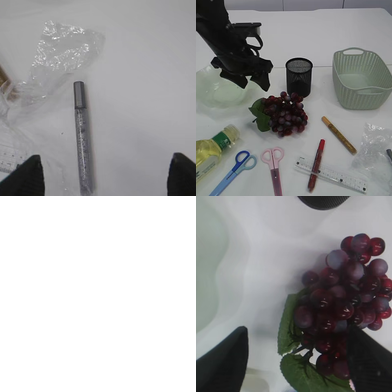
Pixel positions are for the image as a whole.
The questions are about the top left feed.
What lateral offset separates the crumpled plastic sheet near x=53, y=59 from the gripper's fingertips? 5.9 centimeters left
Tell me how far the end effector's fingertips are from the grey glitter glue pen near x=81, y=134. 15.2 centimeters
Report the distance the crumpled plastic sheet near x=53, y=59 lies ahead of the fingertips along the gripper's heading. 20.4 centimeters
